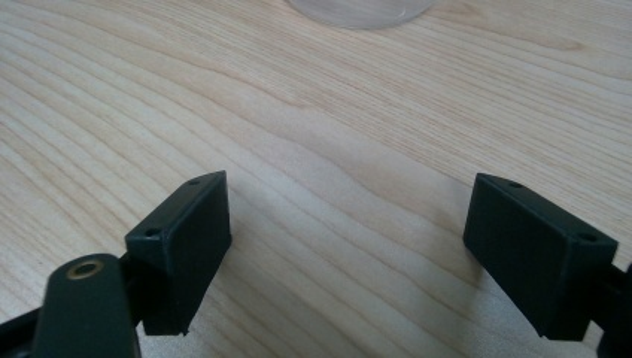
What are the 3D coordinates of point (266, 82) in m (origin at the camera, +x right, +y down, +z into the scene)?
(-0.021, -0.040, 0.136)

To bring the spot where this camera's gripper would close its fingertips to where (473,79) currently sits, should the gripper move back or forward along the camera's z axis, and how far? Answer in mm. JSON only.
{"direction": "forward", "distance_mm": 24}

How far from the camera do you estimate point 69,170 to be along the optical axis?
0.116 metres

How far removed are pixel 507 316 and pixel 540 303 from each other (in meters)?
0.034

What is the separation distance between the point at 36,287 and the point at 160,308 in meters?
0.064

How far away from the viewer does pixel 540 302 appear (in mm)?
65

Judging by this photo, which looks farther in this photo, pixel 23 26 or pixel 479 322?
pixel 23 26

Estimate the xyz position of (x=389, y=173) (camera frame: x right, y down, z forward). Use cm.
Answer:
(2.6, -0.2, 11.6)

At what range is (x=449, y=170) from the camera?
0.380ft

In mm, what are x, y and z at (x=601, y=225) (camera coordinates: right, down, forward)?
(94, 16, 106)

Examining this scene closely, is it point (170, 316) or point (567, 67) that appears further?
point (567, 67)

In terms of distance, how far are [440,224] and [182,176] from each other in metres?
0.090

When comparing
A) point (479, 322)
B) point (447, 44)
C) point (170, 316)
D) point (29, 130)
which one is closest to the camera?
point (170, 316)

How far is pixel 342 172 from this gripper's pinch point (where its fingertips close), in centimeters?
0.9

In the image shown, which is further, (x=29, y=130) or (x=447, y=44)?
(x=447, y=44)

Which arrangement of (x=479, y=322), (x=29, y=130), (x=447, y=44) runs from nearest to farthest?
1. (x=479, y=322)
2. (x=29, y=130)
3. (x=447, y=44)

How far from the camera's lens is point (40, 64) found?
14.1 cm

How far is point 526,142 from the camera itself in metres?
0.122

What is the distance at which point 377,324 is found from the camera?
0.304 feet

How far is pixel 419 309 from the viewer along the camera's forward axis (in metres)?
0.094

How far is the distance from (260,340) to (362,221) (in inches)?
1.86

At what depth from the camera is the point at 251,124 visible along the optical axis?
12.6cm

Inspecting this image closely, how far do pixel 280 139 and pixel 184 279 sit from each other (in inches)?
2.69

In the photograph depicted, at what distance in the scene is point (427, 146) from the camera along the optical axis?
121 mm

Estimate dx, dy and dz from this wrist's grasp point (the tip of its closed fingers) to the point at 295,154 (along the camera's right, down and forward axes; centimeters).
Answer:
(-1.6, -1.5, 0.7)

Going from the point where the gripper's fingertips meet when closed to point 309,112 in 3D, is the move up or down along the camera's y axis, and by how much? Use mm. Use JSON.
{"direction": "up", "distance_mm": 33}

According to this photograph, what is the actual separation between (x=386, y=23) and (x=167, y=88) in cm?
10.4
